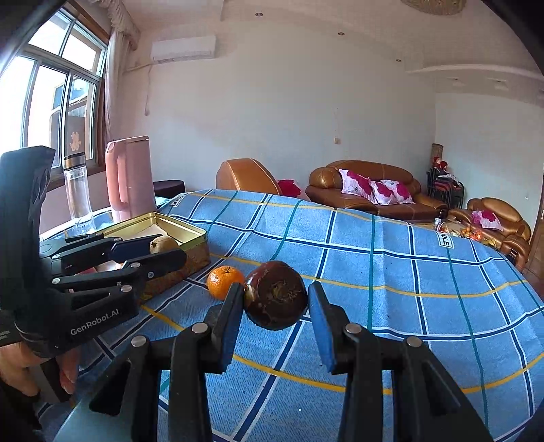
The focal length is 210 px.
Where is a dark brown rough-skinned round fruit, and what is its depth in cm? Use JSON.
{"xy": [274, 296], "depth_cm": 11.0}
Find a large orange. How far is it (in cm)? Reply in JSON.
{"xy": [221, 276], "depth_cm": 23.4}
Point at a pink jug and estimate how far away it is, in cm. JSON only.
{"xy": [131, 192], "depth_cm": 41.6}
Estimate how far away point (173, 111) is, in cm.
195.2
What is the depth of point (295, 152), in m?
2.567
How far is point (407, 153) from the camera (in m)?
2.958
